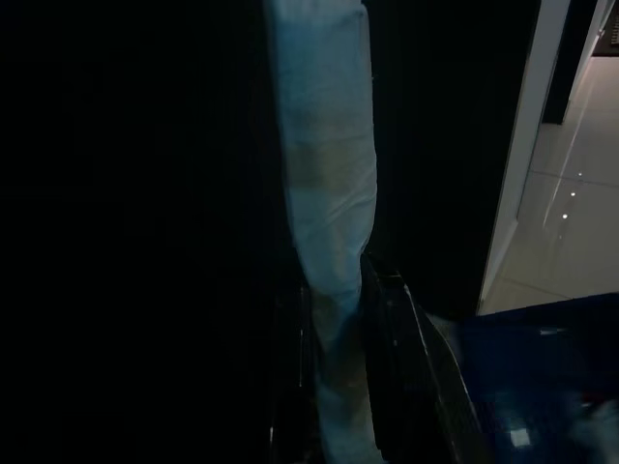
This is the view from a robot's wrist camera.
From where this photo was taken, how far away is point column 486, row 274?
Around 83.3 centimetres
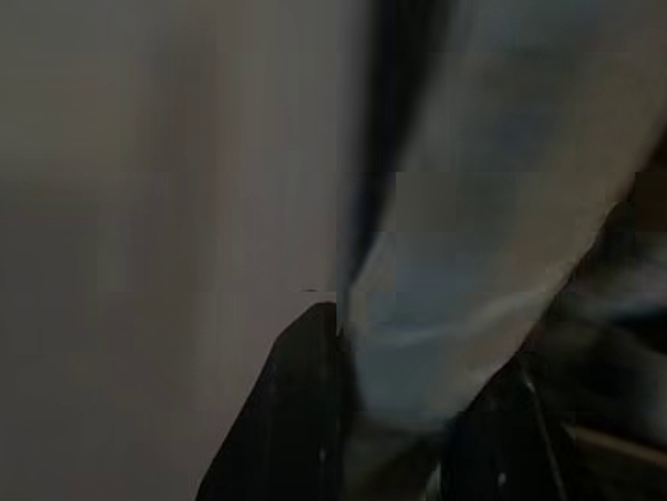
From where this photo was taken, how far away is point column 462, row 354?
Around 7.3 centimetres
